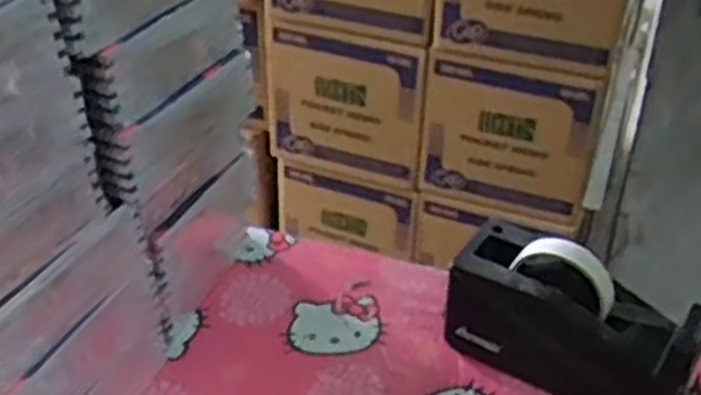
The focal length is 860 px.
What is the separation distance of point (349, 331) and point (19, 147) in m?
0.335

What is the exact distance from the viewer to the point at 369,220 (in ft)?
5.677

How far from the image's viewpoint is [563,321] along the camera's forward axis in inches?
25.55

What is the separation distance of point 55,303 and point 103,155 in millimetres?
103

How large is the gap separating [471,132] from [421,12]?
22.9 cm

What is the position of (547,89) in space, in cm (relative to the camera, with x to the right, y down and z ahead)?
(32.7, -18.0, 140.9)

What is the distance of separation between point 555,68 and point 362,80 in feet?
1.151

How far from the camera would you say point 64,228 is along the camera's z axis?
57.5 cm

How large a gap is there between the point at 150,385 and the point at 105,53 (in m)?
0.277

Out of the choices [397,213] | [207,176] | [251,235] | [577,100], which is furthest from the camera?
[397,213]

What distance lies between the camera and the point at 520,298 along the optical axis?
0.658 m

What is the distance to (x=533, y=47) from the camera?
4.640 ft

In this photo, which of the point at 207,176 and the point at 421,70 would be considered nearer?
the point at 207,176

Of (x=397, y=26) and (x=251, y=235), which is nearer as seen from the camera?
(x=251, y=235)

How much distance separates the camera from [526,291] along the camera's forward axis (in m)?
0.656

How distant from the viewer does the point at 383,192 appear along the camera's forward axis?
5.493ft

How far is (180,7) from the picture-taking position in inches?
24.79

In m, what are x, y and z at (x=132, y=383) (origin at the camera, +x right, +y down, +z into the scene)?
(-0.171, 0.146, 0.684)

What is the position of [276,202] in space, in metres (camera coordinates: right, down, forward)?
(-0.152, 0.010, 1.774)

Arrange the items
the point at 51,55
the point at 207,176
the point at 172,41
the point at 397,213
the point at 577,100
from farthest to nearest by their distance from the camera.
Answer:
the point at 397,213
the point at 577,100
the point at 207,176
the point at 172,41
the point at 51,55

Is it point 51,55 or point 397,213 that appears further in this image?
point 397,213

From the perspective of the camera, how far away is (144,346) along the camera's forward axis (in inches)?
27.09

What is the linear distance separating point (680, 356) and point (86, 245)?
0.426m
